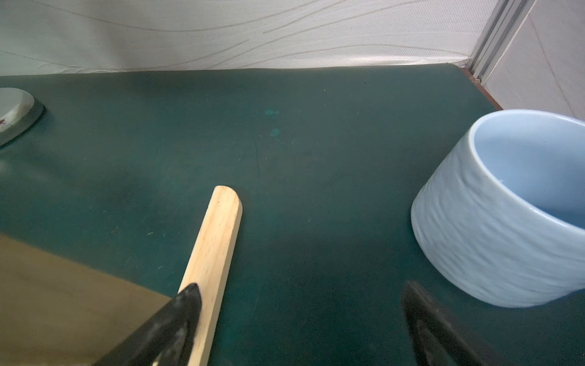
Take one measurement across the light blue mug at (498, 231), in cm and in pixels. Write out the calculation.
Real size ~ 12.9 cm
Edges: (498, 111), (498, 305)
Size in pixels = 305 - 111 = 194 px
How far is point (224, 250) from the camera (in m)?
0.164
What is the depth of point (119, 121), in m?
0.315
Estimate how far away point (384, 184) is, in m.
0.224
